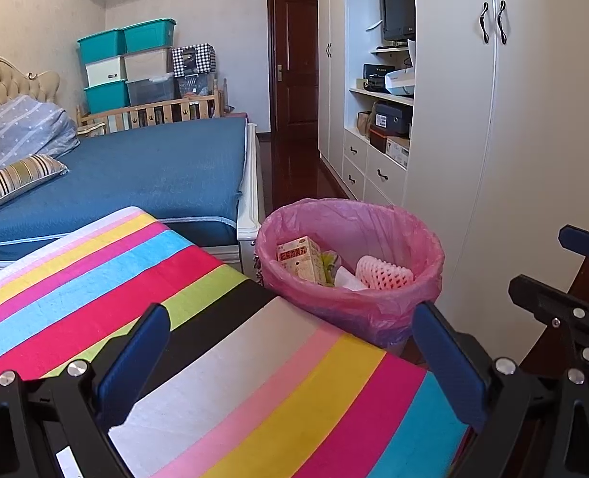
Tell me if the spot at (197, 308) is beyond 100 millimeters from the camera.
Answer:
Yes
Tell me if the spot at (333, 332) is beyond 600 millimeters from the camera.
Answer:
No
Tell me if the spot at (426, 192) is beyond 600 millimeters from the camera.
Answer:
Yes
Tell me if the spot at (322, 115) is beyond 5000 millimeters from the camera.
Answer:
No
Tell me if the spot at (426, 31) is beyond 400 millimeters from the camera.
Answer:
Yes
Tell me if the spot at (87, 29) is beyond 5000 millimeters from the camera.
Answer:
No
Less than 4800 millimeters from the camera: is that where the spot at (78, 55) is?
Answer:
Yes
